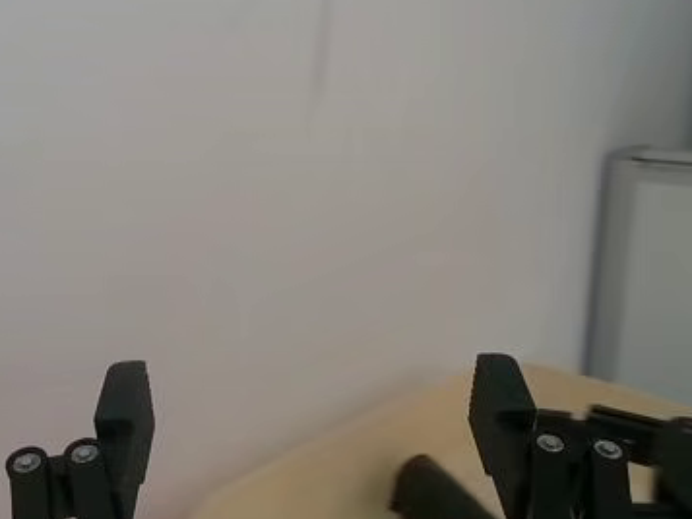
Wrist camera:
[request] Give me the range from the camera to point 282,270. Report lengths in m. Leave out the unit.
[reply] 0.496
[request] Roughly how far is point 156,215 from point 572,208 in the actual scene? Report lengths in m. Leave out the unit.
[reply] 0.456
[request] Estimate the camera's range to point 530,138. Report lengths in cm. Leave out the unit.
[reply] 65.8
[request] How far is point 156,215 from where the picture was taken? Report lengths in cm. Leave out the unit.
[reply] 41.6
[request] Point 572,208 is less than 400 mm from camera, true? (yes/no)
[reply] no
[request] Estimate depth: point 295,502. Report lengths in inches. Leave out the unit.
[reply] 19.9
